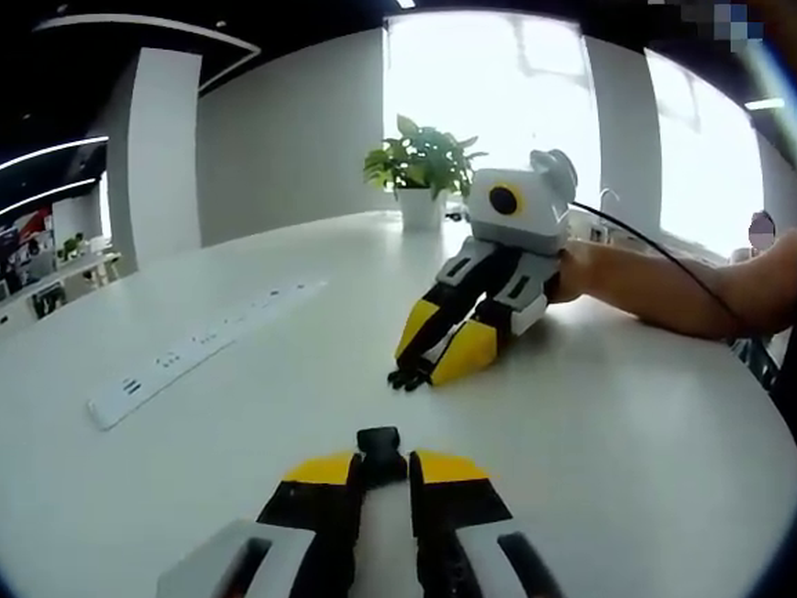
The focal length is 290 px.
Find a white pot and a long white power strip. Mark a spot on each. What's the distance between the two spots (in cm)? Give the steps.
White pot: pixel (421, 214), depth ≈ 82.4 cm
Long white power strip: pixel (178, 355), depth ≈ 21.4 cm
Offset across the image ≈ 45.4 cm
Depth offset = 82.4 - 21.4 = 61.0 cm
Total distance = sqrt(offset across the image^2 + depth offset^2) = sqrt(45.4^2 + 61.0^2) = 76.0 cm
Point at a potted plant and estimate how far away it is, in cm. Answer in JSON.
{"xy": [424, 163], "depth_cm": 73.4}
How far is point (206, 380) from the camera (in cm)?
18.4
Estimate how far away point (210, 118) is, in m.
2.327
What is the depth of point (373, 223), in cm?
104.5
